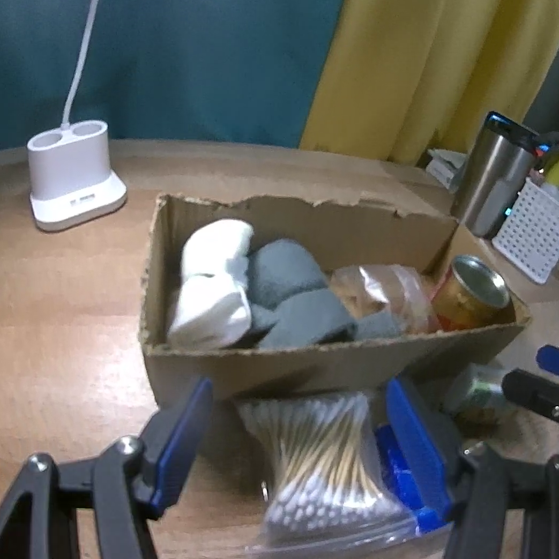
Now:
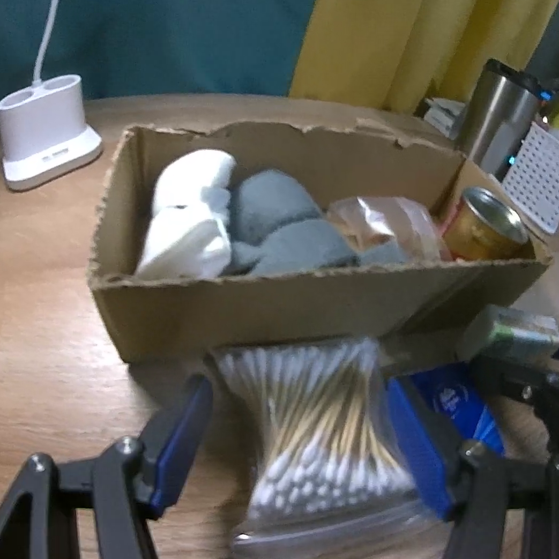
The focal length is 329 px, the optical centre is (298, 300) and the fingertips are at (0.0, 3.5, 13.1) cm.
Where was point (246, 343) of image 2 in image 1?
[263, 396]
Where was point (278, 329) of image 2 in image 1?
[289, 387]
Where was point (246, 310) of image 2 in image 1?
[265, 371]
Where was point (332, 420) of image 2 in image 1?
[330, 458]
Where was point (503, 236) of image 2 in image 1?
[484, 303]
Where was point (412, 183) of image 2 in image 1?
[409, 248]
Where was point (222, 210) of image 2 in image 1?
[242, 277]
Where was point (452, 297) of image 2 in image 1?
[436, 358]
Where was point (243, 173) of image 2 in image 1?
[260, 242]
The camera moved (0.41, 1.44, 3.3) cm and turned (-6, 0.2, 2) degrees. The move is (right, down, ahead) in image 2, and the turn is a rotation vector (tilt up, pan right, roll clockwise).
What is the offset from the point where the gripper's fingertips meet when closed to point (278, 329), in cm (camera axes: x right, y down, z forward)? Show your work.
Match in image 1: (289, 387)
Lens distortion: too large to triangulate
Depth ≈ 14.3 cm
Right of the camera = (x − centre x) × depth / focal length = (278 − 298) × 14.3 / 329 = -0.9 cm
Down from the camera = (y − centre y) × depth / focal length = (329 − 300) × 14.3 / 329 = 1.3 cm
Offset = (right, down, depth) − fingertips = (-0.9, 1.3, 14.3) − (0.0, 3.5, 13.1) = (-0.9, -2.2, 1.2) cm
Between the fingers? no
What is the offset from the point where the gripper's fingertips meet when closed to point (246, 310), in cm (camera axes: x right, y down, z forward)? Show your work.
Match in image 1: (265, 371)
Lens distortion: small
With the camera's turn undone = (265, 371) rotated by (6, -0.2, -2) degrees = (266, 337)
Disparity in y = 337 − 310 = 27 px
Pixels from centre = 337 − 300 = 37 px
Depth = (focal length × move down − pixels from centre × move ahead) / disparity = (329 × 1.44 − 37 × 3.3) / 27 = (473.76 − 122.1) / 27 = 351.66 / 27 = 13.0 cm
Right of the camera = (x − centre x) × depth / focal length = (246 − 298) × 13.0 / 329 = -2.1 cm
Down from the camera = (y − centre y) × depth / focal length = (310 − 300) × 13.0 / 329 = 0.4 cm
Offset = (right, down, depth) − fingertips = (-2.1, 0.4, 13.0) − (0.0, 3.5, 13.1) = (-2.1, -3.1, -0.1) cm
Between the fingers? no
